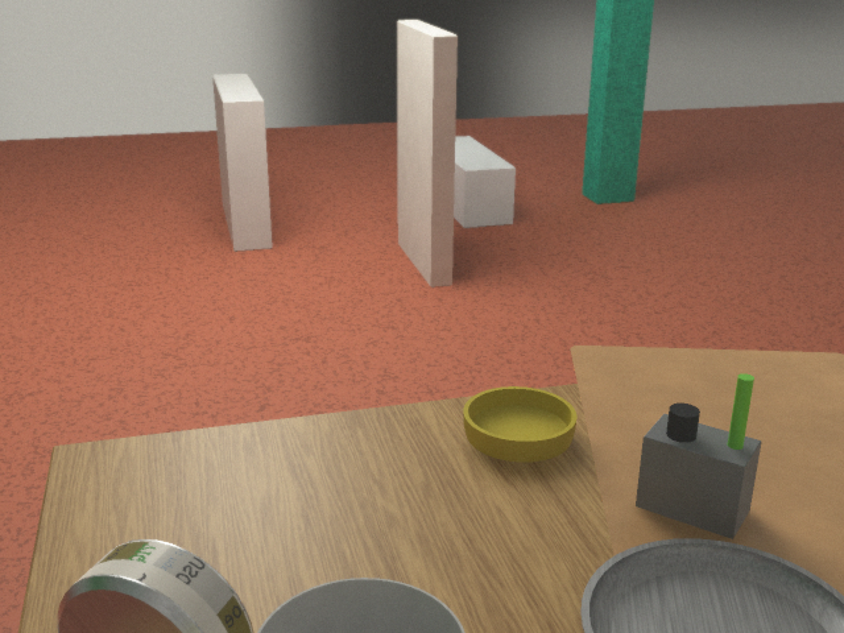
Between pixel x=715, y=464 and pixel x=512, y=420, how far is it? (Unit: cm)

17.0

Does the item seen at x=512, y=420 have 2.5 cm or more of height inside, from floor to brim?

No

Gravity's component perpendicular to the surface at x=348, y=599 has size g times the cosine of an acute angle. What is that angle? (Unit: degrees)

87

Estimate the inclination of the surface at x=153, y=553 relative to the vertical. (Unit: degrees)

90

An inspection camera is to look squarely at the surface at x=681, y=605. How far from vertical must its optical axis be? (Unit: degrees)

0

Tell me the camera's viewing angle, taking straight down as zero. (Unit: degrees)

67

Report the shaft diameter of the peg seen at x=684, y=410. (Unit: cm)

1.8

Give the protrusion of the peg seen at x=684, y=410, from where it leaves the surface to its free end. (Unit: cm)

1.7

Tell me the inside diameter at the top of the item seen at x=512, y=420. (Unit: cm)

7.3

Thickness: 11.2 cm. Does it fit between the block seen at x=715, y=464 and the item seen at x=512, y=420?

No

